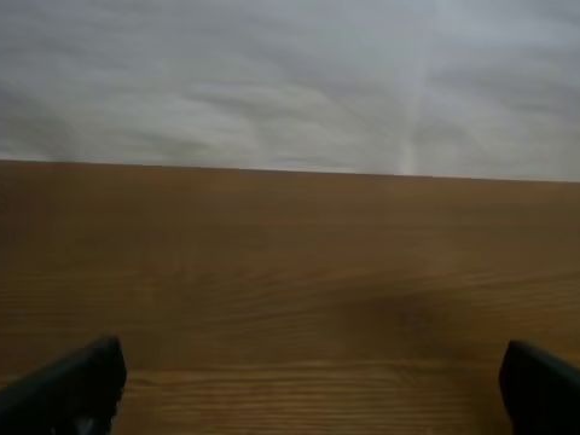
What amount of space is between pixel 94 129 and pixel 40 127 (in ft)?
0.247

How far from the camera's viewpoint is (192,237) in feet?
1.491

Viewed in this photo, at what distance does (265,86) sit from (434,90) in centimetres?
26.3

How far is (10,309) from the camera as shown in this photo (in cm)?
34.1

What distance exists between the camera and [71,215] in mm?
477

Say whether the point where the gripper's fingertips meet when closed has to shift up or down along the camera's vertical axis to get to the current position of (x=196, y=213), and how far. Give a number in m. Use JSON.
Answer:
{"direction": "up", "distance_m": 0.041}

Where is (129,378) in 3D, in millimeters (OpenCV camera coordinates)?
(-117, 118, 291)

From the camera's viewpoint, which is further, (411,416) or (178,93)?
(178,93)

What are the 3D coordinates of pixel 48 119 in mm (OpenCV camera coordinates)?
(-352, -144, 586)

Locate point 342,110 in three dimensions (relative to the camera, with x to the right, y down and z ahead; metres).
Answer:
(0.083, -0.167, 0.611)

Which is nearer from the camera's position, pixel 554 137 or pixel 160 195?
pixel 160 195

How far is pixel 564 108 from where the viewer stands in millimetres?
630

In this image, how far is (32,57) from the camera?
21.45 inches

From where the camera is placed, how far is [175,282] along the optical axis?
1.268 ft

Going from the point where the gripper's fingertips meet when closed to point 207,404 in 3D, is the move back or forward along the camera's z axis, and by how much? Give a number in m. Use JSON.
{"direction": "forward", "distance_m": 0.180}

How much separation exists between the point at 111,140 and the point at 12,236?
0.224m

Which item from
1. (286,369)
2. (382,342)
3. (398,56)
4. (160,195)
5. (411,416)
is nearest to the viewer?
(411,416)

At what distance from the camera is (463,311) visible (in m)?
0.374

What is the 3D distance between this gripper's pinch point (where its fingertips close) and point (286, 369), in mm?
224

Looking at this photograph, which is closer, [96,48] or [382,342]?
[382,342]

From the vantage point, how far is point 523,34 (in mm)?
569

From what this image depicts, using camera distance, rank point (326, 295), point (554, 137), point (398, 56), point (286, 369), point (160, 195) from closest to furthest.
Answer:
point (286, 369) → point (326, 295) → point (160, 195) → point (398, 56) → point (554, 137)

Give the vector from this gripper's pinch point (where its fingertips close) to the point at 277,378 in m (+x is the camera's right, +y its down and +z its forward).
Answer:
(-0.014, 0.086, 0.200)

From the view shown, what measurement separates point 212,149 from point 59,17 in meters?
0.258

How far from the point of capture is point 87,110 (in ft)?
1.919

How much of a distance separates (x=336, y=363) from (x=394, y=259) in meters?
0.169

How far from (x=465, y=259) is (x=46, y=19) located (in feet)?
2.016
